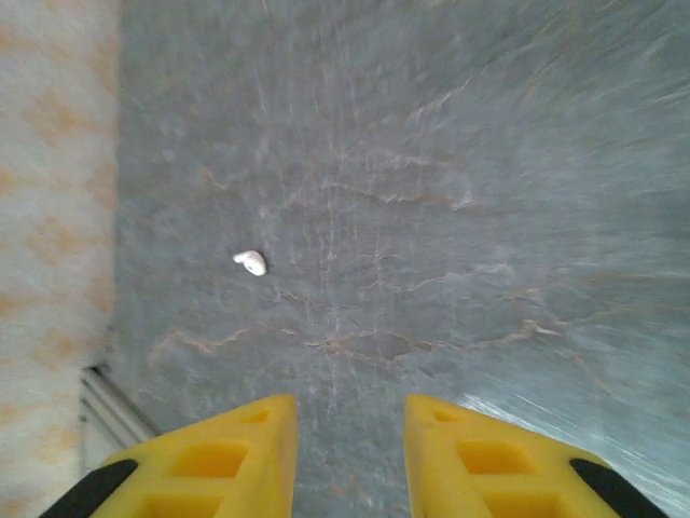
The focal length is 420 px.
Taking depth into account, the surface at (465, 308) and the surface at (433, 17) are 0.15 m apart.
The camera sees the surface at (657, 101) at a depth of 0.16 m.
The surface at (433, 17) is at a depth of 0.21 m.
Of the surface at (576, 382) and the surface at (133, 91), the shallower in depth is the surface at (576, 382).
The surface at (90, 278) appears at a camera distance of 0.55 m.
